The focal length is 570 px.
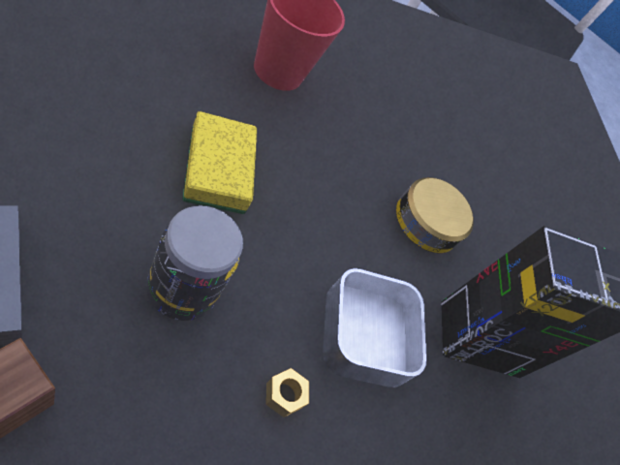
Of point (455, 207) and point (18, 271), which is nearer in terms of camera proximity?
point (18, 271)

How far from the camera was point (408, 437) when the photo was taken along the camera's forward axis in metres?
0.51

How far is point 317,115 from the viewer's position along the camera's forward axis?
0.68 metres

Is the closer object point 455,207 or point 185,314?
point 185,314

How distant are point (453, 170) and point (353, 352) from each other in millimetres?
310

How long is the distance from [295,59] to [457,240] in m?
0.27

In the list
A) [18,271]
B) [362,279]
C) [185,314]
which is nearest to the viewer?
[18,271]

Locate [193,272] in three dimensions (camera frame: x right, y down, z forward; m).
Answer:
(-0.086, 0.029, 0.416)

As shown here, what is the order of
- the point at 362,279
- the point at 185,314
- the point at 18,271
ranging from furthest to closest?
the point at 362,279
the point at 185,314
the point at 18,271

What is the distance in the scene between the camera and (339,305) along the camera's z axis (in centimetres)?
51.4

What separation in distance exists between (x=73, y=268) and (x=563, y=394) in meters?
0.51

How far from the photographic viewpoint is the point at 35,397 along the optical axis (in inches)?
14.74

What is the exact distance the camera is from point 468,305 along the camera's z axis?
555mm

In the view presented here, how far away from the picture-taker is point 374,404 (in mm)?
515

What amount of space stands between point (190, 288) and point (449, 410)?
0.28m

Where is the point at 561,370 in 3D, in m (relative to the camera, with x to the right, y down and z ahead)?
(0.276, 0.152, 0.622)

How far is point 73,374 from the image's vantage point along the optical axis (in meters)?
0.43

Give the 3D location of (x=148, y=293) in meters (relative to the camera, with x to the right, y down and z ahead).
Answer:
(-0.136, 0.051, 0.476)

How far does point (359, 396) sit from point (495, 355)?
145mm

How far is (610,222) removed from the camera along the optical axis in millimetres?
801

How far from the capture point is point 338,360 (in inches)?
19.66

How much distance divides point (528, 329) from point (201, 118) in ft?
1.22

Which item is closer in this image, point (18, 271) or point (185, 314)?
point (18, 271)
